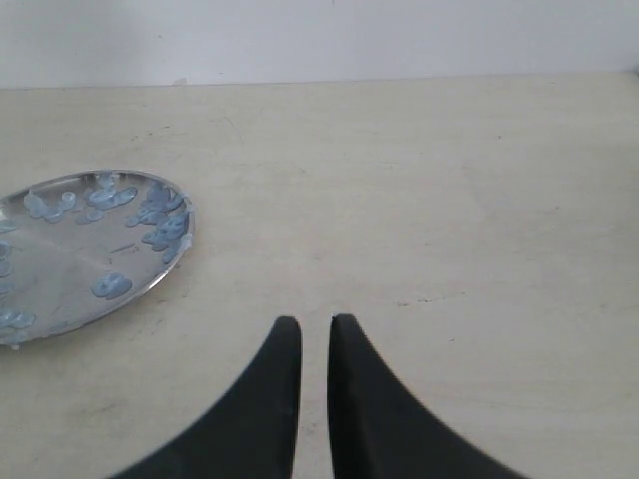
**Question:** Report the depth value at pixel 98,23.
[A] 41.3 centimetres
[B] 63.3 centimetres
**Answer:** B

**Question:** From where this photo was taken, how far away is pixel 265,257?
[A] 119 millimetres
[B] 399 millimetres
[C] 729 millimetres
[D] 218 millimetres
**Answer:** B

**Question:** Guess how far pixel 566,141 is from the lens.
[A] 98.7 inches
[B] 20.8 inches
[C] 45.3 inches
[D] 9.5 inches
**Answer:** B

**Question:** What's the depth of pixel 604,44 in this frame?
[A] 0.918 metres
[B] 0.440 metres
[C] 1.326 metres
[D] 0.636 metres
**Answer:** D

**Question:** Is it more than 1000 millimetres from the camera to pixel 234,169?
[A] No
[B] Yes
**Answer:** A

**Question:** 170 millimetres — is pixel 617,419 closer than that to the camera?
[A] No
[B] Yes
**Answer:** A

